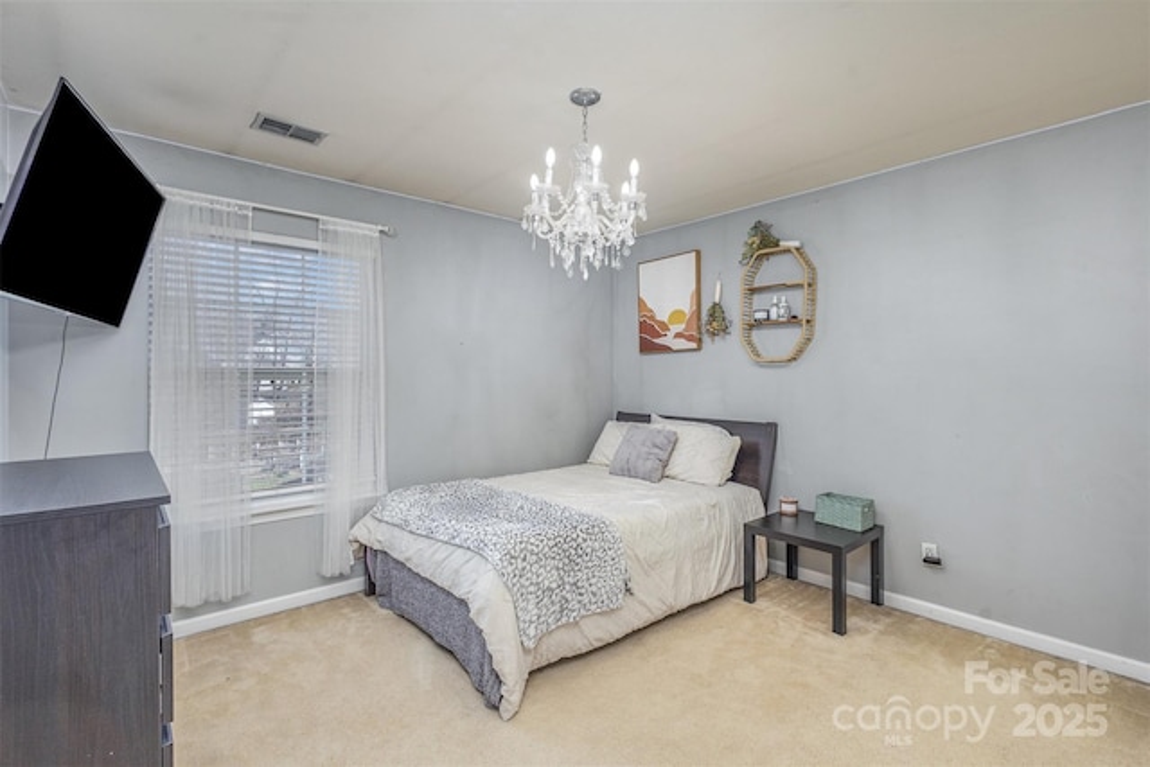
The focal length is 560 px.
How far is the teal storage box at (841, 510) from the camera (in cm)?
318.0
